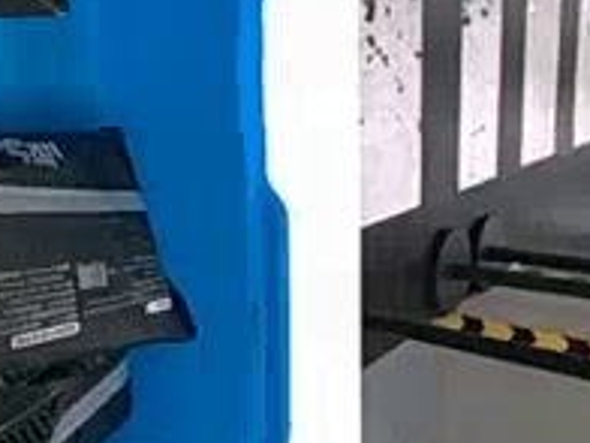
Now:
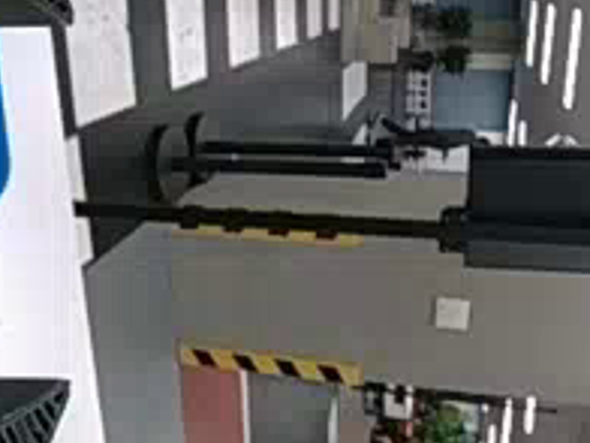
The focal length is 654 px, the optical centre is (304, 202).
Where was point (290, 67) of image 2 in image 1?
[586, 167]
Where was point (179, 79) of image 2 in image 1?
[466, 179]
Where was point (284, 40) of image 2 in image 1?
[582, 137]
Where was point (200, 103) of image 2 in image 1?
[486, 205]
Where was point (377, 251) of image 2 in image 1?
out of view
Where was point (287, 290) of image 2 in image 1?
[574, 434]
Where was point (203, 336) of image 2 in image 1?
out of view
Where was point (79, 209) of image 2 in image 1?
[353, 319]
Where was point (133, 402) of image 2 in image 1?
out of view
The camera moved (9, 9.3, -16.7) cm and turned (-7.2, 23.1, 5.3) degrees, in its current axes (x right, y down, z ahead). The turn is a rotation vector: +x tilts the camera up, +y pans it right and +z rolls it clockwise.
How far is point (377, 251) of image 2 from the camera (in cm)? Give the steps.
Match in image 1: out of view, so can't triangulate
Depth by eye ≈ 250.6 cm
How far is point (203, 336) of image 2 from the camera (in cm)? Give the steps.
Match in image 1: out of view, so can't triangulate
Depth by eye ≈ 280.1 cm
